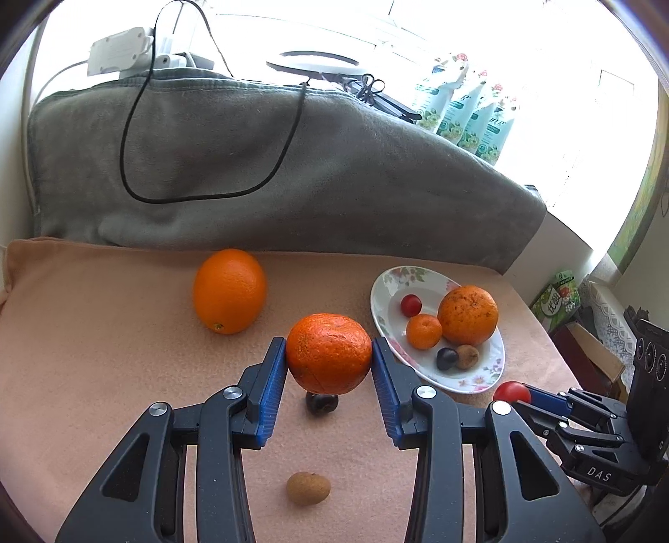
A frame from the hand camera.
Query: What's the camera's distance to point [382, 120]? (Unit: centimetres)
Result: 22.3 centimetres
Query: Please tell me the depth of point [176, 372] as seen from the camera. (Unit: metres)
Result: 0.165 metres
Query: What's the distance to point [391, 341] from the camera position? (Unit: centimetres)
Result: 21.9 centimetres
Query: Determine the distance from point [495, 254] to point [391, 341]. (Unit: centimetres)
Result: 33.9 centimetres
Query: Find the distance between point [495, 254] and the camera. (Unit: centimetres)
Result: 41.3 centimetres
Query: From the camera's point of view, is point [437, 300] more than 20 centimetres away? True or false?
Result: True
